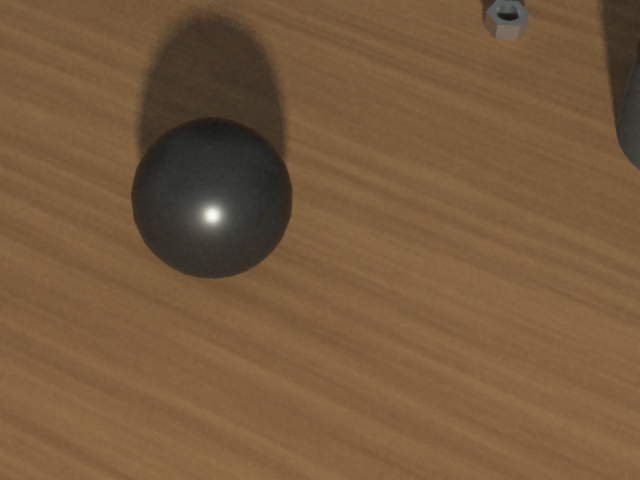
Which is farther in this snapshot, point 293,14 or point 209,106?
point 293,14

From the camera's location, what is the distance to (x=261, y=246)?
481 millimetres

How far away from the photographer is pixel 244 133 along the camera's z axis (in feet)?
1.58

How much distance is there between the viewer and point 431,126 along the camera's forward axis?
561 mm

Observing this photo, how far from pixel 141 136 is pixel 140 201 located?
0.259 ft

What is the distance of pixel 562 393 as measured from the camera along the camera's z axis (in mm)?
481

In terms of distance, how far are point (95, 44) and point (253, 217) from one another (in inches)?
6.00

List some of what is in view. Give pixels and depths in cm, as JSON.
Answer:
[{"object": "ball", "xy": [211, 198], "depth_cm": 46.6}]

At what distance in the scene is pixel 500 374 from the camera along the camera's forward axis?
485mm

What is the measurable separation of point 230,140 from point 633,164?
0.563 ft

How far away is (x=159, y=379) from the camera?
47.9 centimetres

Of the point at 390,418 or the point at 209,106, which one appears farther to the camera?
the point at 209,106

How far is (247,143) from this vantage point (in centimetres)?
47.7

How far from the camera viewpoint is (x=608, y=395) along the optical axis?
0.48 metres

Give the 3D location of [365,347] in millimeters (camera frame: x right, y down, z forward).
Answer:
(16, 38, 490)

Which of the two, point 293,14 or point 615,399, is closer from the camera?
point 615,399

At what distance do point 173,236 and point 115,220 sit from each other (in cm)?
5.8

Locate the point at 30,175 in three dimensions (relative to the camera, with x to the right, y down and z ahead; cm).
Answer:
(-11.1, -2.5, 53.6)
